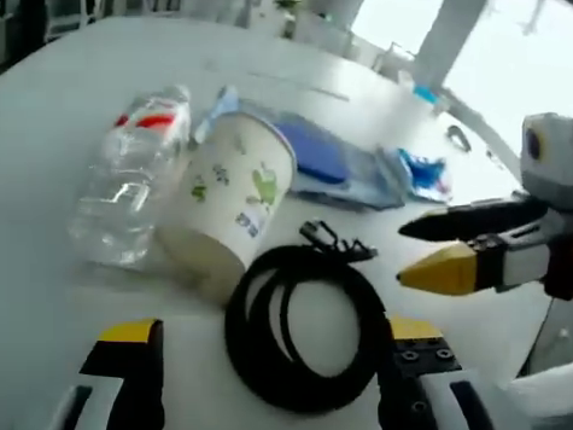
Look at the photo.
Hey, how wide's the paper cup, in centimetres?
5.0

Before I go further, how long is the paper cup, in centimetres?
9.8

